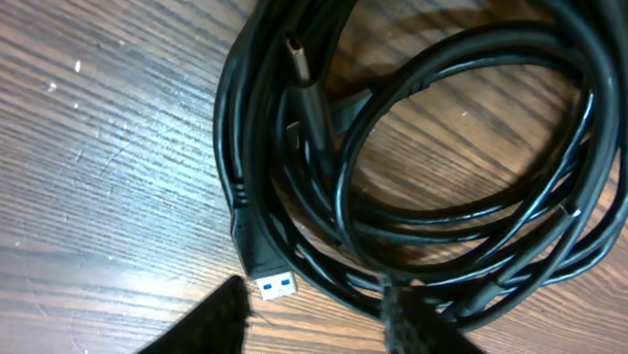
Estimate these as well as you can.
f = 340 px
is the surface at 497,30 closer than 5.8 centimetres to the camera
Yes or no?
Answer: No
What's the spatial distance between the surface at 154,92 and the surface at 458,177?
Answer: ~10.6 centimetres
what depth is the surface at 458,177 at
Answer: ~12.2 centimetres
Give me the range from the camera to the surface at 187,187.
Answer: ~12.0 centimetres
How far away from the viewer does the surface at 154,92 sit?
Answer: ~9.9 centimetres
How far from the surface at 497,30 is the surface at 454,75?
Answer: ~1.7 centimetres
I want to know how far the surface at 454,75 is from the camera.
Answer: ~9.9 centimetres
